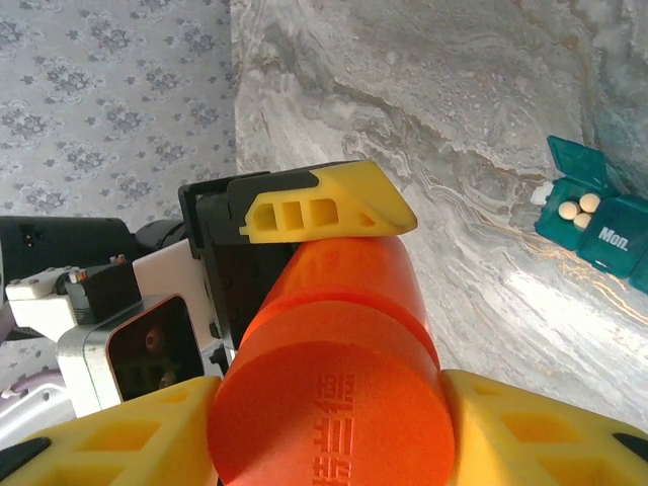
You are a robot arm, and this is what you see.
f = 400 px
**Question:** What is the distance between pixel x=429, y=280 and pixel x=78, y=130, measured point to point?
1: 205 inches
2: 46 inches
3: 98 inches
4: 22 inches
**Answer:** 4

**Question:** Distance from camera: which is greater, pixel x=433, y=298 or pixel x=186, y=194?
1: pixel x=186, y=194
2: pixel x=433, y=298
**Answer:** 2

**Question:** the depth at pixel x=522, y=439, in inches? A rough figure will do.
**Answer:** 3 inches

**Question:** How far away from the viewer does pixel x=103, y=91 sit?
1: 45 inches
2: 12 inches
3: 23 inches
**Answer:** 3

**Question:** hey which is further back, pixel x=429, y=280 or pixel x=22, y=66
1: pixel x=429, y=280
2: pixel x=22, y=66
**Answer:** 2

